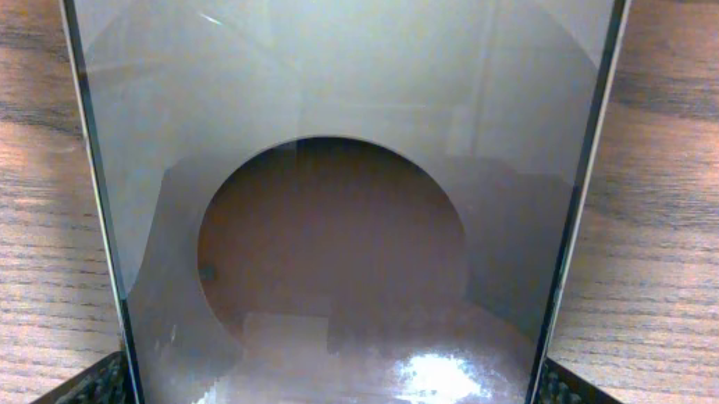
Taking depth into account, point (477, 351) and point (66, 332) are 8.3 cm apart.
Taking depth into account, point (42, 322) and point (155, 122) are 5.5 cm apart.
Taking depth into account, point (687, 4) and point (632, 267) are 4.5 cm apart.
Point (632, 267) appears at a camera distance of 8.7 cm.
